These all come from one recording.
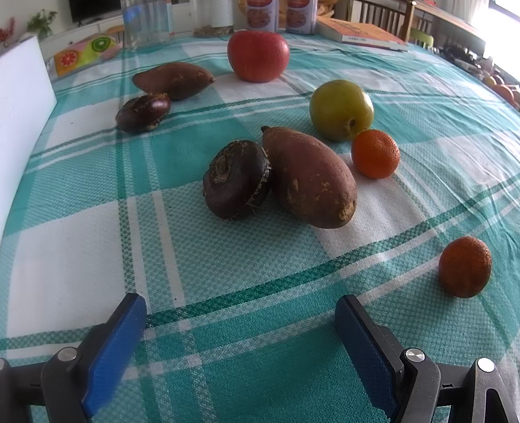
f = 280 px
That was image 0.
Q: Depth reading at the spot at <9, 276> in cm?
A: 11.0 cm
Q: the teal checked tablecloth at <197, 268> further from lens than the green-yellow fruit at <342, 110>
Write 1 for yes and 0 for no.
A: 0
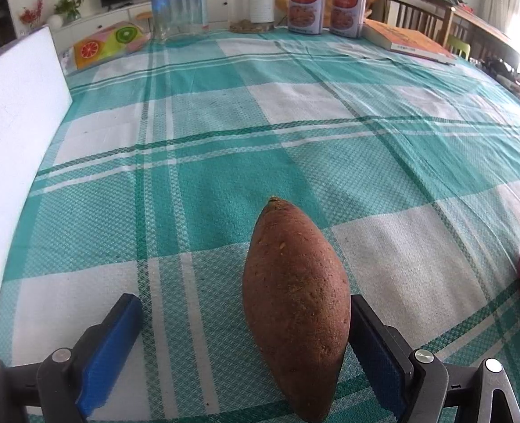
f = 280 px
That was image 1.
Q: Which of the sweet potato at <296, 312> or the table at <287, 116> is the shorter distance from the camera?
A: The sweet potato
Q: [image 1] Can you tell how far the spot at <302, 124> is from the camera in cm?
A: 20.7 cm
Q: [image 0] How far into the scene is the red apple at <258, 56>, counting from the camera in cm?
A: 25.2 cm
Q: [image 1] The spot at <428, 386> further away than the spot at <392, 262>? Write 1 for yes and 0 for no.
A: 0
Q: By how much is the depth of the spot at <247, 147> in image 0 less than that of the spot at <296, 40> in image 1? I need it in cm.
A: 23.9 cm
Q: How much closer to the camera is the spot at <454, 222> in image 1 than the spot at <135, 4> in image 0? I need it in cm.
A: 18.7 cm
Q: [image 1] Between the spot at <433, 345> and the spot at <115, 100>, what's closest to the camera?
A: The spot at <433, 345>
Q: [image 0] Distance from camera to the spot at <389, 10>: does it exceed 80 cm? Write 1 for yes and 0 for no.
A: 1
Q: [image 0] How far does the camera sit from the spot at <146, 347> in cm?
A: 10.0 cm
